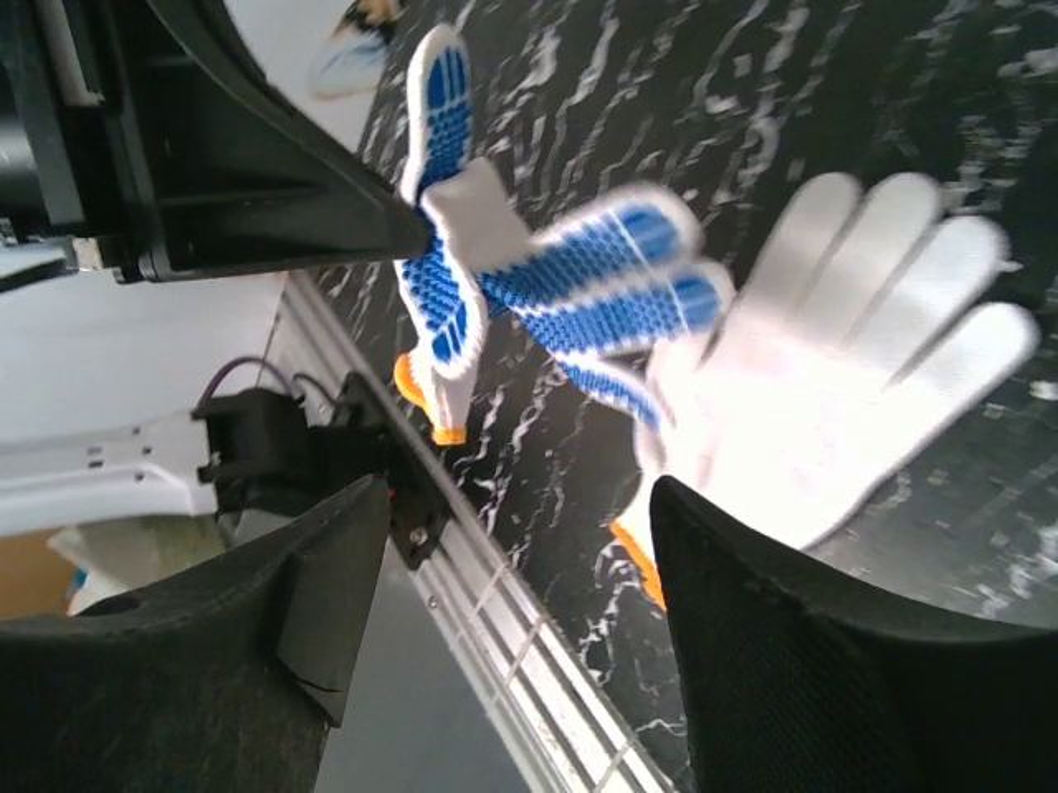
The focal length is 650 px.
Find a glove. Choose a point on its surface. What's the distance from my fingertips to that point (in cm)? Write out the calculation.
Where the fingertips would meet: pixel (519, 489), depth ≈ 14.9 cm
Glove: pixel (850, 354), depth ≈ 27.6 cm
Ahead = object depth − fingertip depth = 27.6 − 14.9 = 12.7 cm
Right of the fingertips ≈ 13.9 cm
Down from the fingertips ≈ -4.1 cm
Total distance = √(ahead² + right² + down²) = √(12.7² + 13.9² + (-4.1)²) = 19.3 cm
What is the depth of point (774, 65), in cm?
31.6
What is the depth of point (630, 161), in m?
0.38
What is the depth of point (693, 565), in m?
0.11
